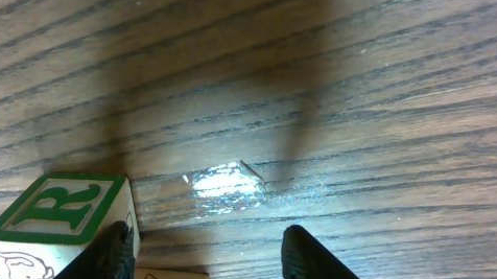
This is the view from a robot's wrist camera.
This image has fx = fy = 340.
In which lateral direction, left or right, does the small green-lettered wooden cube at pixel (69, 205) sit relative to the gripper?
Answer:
left
